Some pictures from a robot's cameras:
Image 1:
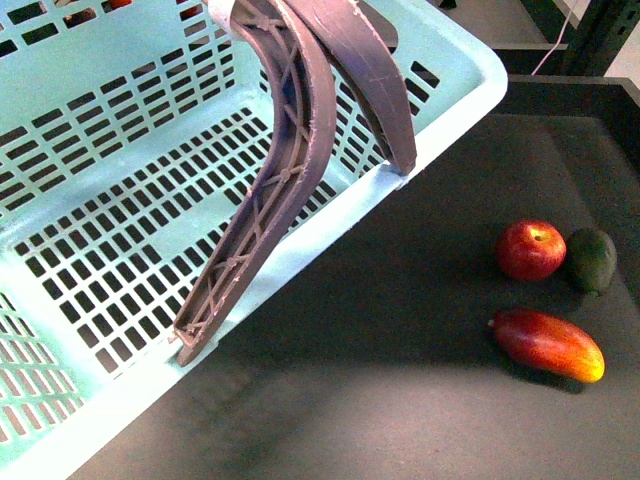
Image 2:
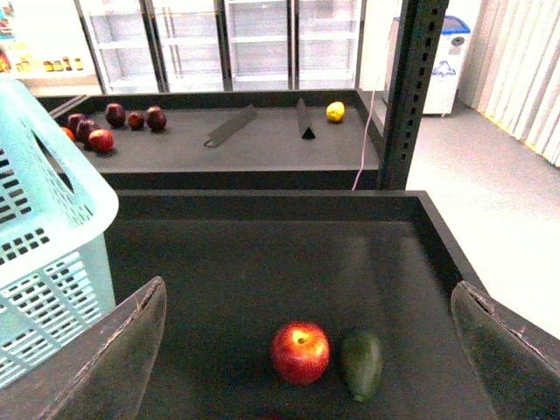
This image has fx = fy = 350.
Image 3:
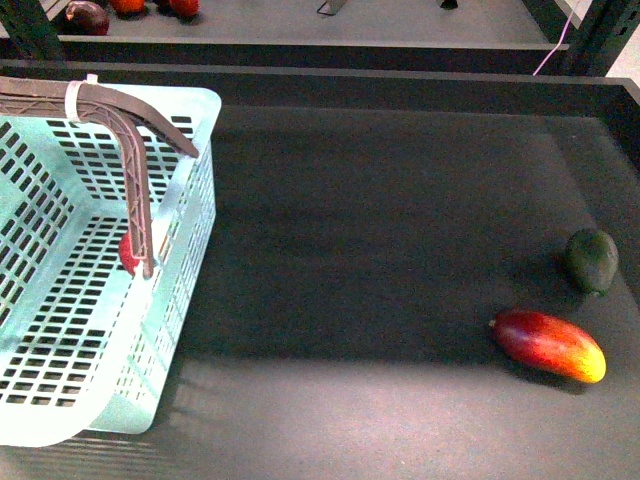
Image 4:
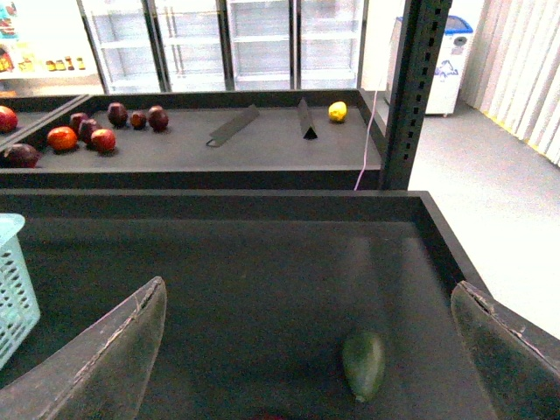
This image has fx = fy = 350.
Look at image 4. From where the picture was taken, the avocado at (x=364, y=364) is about 46.3 cm away.
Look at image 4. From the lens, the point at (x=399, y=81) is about 66.7 cm away.
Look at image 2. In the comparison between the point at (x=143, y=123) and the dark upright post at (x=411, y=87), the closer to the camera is the dark upright post at (x=411, y=87).
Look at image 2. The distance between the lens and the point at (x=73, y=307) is 29.4 cm.
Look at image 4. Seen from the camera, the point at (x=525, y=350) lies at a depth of 7.3 cm.
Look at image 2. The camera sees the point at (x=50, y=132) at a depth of 33.6 cm.
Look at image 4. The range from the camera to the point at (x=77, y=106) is 135.8 cm.
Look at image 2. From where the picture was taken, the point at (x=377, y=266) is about 68.3 cm away.
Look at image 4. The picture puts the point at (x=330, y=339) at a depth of 53.3 cm.
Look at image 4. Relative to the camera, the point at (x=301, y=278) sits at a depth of 65.6 cm.
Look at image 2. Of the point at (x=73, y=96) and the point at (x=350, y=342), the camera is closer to the point at (x=350, y=342).
